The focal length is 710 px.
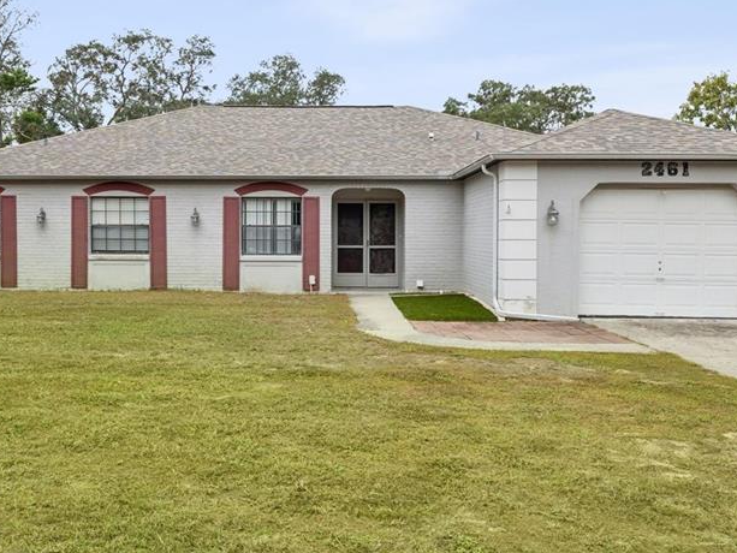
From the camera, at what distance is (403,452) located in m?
4.88

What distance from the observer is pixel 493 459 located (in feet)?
15.7

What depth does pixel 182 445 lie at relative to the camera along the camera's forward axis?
15.8 feet

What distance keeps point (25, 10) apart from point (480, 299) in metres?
29.2

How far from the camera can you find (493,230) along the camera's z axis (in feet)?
43.1

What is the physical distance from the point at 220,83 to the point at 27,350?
37888mm

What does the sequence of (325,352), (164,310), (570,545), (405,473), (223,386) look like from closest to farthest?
(570,545) < (405,473) < (223,386) < (325,352) < (164,310)

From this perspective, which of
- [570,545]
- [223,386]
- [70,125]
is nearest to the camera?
[570,545]

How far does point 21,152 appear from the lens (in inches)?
658

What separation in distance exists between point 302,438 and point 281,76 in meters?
46.8

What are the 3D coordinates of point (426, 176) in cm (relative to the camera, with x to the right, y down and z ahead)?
(128, -228, 1614)

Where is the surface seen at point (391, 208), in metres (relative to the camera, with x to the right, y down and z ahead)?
(0.53, -1.69, 17.58)

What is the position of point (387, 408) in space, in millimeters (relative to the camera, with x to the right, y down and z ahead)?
(146, 1085, 6061)

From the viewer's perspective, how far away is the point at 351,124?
63.8 feet

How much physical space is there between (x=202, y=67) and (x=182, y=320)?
34.8 meters

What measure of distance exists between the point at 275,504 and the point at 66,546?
1081 millimetres

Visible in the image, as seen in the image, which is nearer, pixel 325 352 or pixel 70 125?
pixel 325 352

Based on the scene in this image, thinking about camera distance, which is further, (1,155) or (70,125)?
(70,125)

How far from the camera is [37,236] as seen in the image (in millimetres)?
15955

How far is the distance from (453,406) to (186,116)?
616 inches

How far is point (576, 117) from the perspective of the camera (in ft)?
152

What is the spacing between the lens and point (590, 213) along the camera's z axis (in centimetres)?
1255
